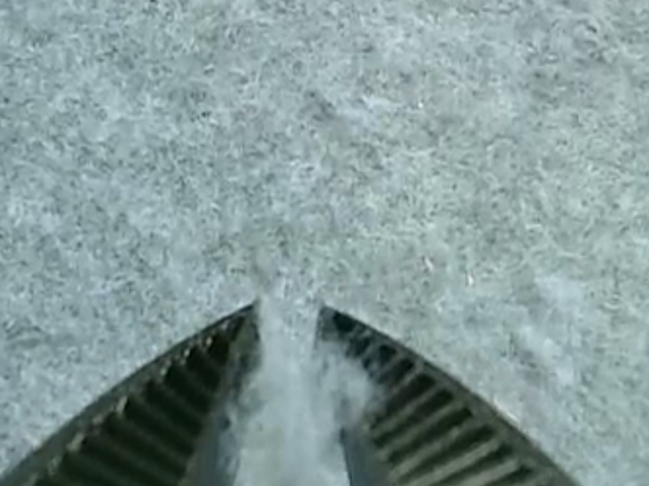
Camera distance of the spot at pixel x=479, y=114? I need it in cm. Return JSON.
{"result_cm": 19.1}

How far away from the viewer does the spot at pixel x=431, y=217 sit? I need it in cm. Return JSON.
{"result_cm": 18.3}

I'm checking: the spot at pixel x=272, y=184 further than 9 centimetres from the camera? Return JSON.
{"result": true}

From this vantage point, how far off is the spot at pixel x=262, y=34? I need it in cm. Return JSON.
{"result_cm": 19.6}

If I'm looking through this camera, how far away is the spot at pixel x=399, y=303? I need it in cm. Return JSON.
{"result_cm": 17.7}

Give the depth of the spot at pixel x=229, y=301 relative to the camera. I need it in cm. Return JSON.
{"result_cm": 17.6}

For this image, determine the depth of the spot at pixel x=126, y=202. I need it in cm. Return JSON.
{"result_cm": 18.2}

